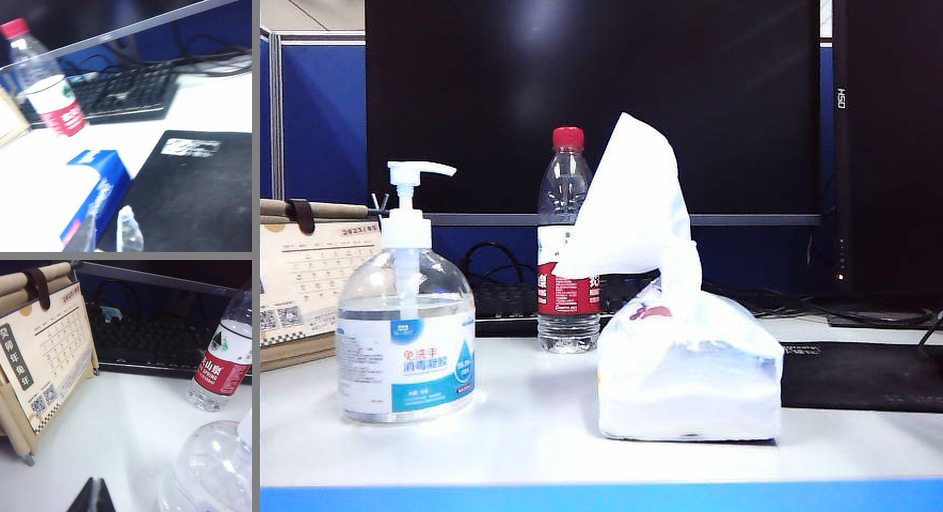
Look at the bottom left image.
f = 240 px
Operator: Looking at the image, is the sanitizer bottle at [220, 475] situated on the gripper's left or right? Reply in plain English.
Robot: To bring the tool in line with the sanitizer bottle at [220, 475], nudge it right.
Operator: Ignoring left-right and up-down, how far ahead of the fingers along the gripper's axis is the sanitizer bottle at [220, 475] (cm)? Reply in plain English.
Robot: The axial distance from the jaws to the sanitizer bottle at [220, 475] is 6 cm.
